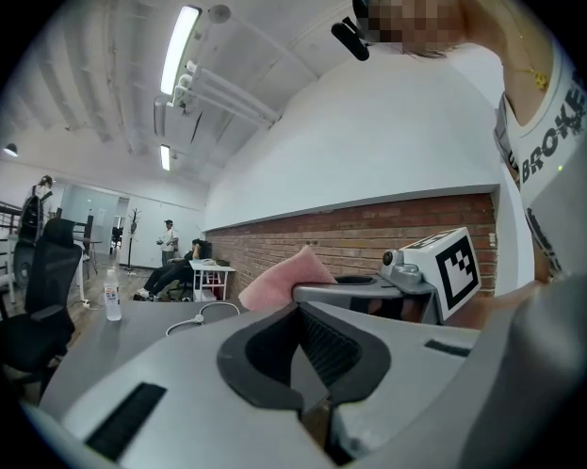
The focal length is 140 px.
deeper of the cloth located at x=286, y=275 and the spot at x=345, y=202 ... the spot at x=345, y=202
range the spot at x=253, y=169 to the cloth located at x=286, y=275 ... 2.1 m
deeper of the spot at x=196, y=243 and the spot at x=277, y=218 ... the spot at x=196, y=243
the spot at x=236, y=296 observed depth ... 2.0 m
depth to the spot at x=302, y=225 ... 1.2 m
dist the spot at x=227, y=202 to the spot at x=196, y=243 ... 1.2 m
